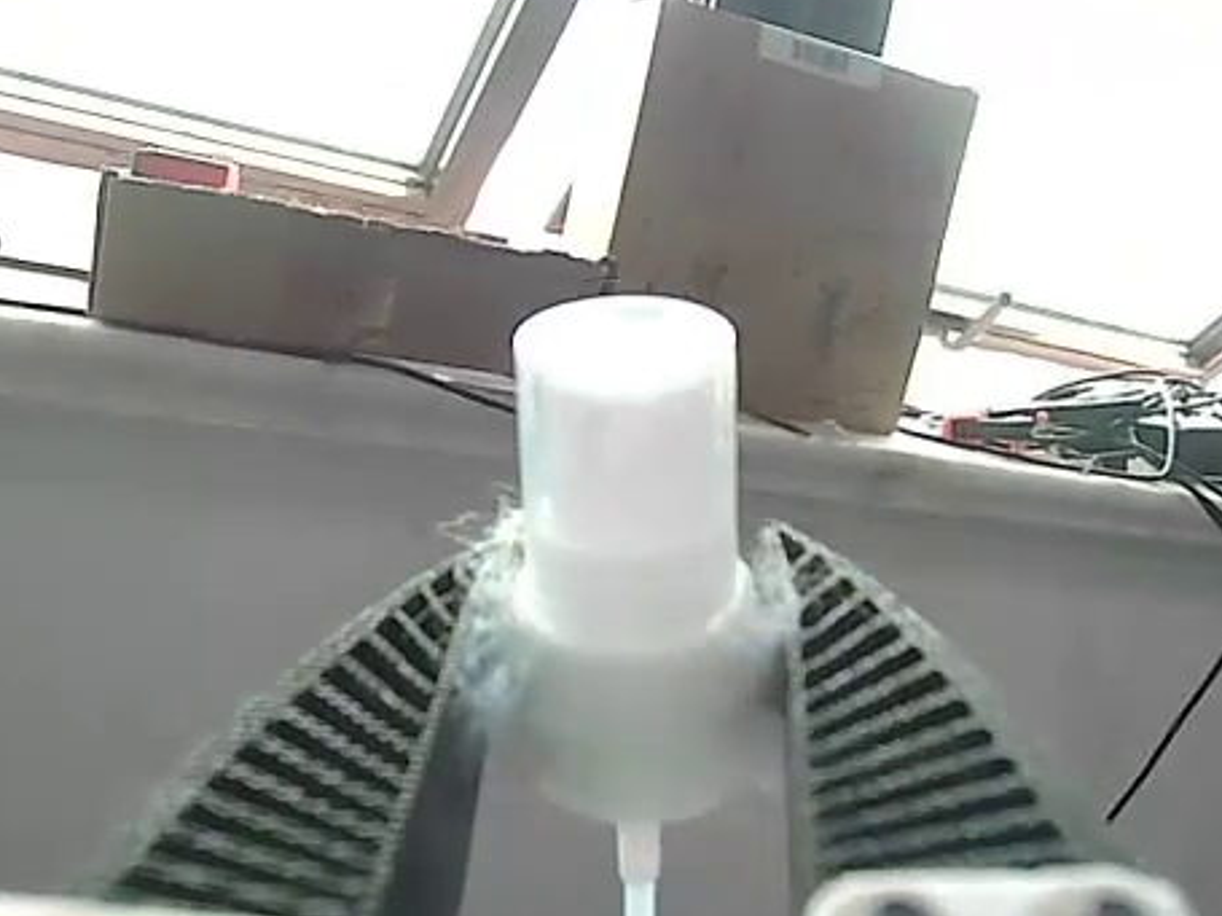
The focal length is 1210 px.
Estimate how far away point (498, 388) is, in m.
0.479
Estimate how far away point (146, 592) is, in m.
0.459
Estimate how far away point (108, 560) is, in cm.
45.1
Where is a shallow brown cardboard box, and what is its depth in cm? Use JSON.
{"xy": [192, 261], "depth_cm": 42.6}
